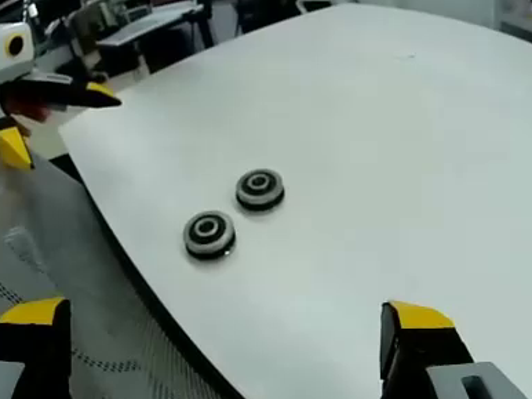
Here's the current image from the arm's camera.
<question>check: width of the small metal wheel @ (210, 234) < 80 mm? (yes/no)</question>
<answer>yes</answer>
